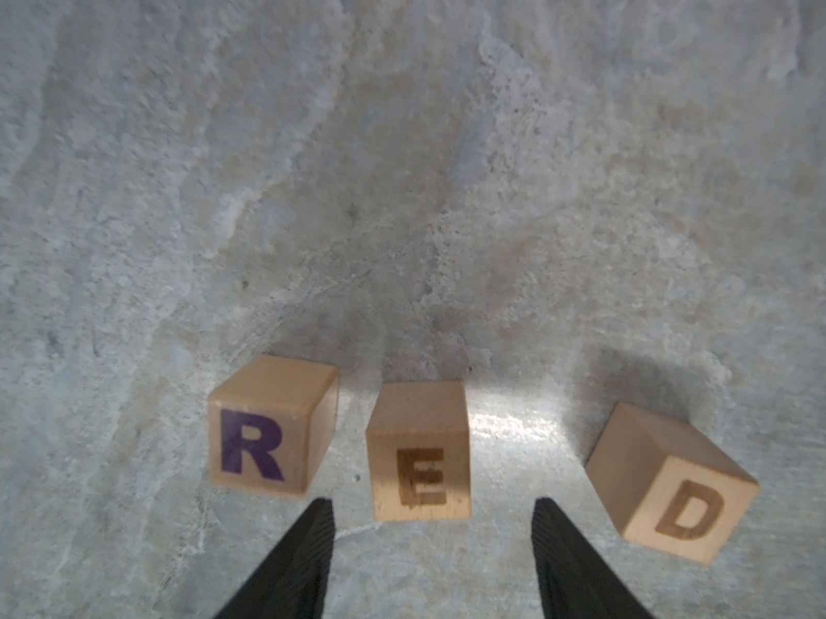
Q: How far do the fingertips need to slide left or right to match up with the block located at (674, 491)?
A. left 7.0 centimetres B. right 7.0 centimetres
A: B. right 7.0 centimetres
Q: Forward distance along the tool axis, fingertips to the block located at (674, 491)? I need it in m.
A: 0.006 metres
